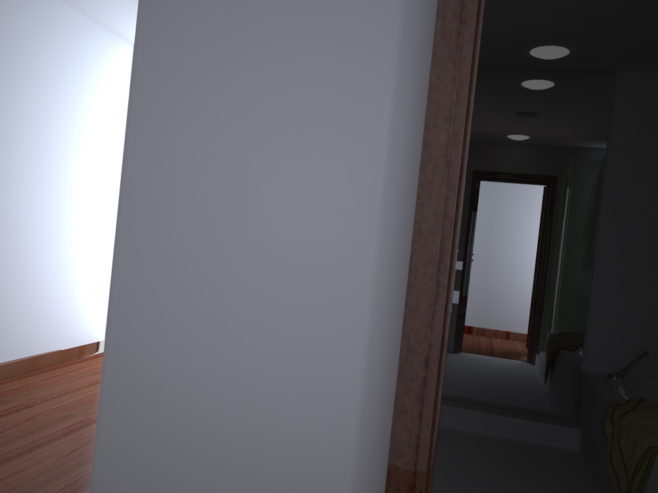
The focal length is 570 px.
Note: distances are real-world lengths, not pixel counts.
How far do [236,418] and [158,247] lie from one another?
0.45 metres

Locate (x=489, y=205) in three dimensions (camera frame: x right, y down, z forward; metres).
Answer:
(1.05, -0.27, 3.71)

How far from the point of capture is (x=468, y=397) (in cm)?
374

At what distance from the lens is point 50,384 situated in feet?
11.8

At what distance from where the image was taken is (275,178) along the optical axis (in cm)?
130

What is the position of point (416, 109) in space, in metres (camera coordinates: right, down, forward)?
(0.19, -0.29, 1.22)

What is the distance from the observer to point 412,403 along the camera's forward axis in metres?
1.17

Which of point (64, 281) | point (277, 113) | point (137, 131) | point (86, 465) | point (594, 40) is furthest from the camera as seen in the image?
point (64, 281)

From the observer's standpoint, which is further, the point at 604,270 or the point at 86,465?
the point at 604,270

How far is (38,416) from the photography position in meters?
3.03

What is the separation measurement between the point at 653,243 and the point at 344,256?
2964 mm

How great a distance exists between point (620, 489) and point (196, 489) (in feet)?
6.06

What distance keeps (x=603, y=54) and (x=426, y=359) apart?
285cm

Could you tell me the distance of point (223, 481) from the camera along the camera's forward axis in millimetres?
1327

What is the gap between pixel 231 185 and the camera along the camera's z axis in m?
1.33

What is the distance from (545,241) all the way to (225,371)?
283 centimetres

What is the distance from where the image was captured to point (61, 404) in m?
3.25

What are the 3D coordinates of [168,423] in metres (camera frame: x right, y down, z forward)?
(-0.38, 0.43, 1.36)

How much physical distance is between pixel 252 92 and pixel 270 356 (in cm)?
61

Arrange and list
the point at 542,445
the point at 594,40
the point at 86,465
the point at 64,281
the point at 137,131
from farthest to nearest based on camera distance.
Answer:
the point at 64,281
the point at 542,445
the point at 594,40
the point at 86,465
the point at 137,131

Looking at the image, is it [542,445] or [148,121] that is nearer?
[148,121]

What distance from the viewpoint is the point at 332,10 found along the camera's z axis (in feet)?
4.17

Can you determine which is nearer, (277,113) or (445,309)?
(445,309)
